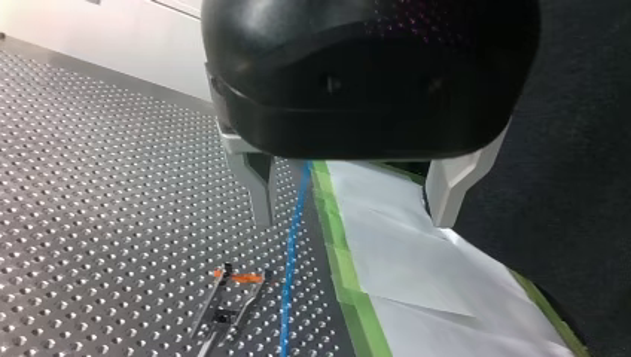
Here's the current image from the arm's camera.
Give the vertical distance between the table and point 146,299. 0 millimetres
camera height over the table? 348 millimetres
